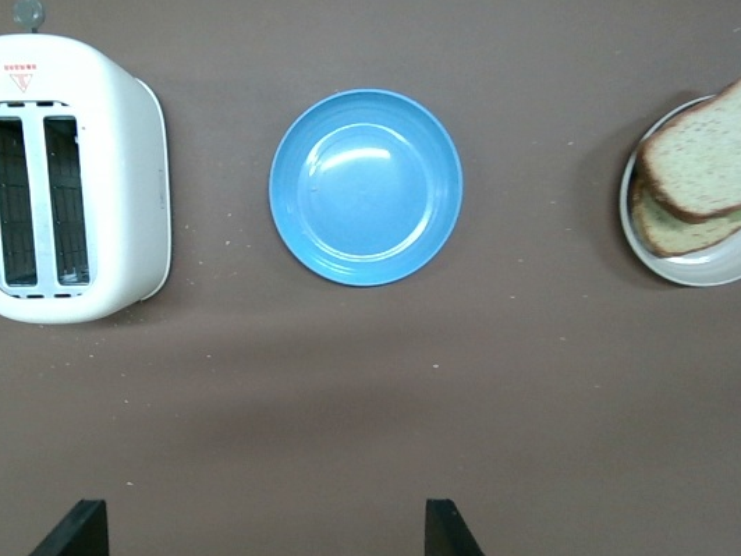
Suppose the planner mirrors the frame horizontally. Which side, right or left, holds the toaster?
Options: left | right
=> right
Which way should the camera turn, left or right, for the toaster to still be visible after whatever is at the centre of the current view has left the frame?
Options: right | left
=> left
